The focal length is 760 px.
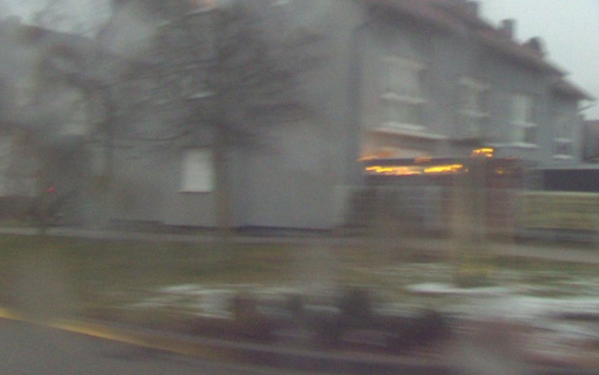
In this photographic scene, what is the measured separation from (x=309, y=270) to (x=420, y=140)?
41.0 ft

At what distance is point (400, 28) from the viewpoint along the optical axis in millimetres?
22739

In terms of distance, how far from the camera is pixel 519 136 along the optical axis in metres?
29.7

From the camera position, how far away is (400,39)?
2279 cm

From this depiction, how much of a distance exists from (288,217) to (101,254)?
7744mm

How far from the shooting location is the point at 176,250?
54.6ft

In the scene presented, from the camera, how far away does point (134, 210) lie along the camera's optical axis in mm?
27718

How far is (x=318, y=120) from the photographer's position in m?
22.4

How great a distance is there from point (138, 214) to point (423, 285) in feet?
62.5

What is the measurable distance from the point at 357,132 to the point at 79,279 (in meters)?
10.8

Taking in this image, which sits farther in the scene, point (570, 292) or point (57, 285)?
point (57, 285)

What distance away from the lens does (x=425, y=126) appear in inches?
945

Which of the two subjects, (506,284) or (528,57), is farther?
(528,57)

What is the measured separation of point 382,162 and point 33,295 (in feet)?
38.6

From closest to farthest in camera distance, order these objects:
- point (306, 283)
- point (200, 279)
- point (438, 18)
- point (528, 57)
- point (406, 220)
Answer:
1. point (306, 283)
2. point (200, 279)
3. point (406, 220)
4. point (438, 18)
5. point (528, 57)

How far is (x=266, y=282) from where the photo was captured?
11091 mm

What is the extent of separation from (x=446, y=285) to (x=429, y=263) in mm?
3182

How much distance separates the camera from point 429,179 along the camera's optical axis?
19839 millimetres

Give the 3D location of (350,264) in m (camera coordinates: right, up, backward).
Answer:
(0.92, -1.29, -13.06)

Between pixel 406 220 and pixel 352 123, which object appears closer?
pixel 406 220

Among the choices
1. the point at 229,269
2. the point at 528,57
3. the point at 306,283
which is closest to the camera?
the point at 306,283

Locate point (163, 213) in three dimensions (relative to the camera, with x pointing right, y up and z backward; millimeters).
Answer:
(-4439, -837, -25724)

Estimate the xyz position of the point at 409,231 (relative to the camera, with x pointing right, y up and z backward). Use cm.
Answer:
(279, -108, -1884)
